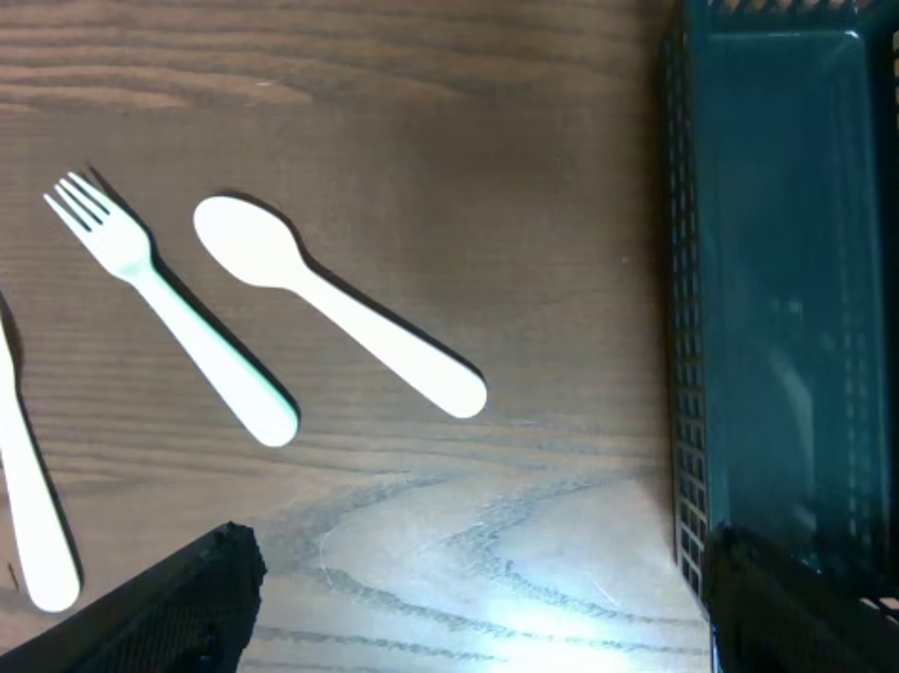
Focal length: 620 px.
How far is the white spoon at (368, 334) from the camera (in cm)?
29.7
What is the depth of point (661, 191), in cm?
29.4
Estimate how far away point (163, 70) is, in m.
0.298
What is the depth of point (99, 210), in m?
0.294
